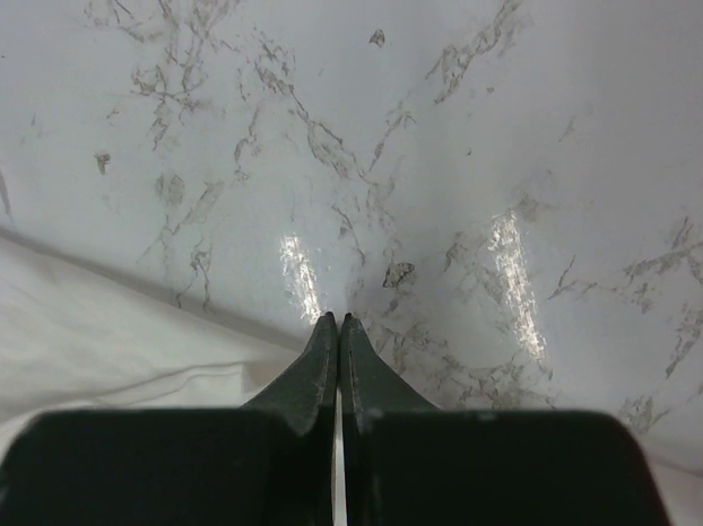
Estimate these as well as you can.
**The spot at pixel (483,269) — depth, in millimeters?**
Approx. 157 millimeters.

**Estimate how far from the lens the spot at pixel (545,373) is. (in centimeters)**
Approx. 15.9 centimeters.

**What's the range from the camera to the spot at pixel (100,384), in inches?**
Approx. 7.7 inches.

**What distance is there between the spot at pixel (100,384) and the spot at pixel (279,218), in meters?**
Approx. 0.115 meters.

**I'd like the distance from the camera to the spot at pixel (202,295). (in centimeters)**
Approx. 18.0 centimeters.

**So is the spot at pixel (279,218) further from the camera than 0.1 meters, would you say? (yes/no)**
Yes.

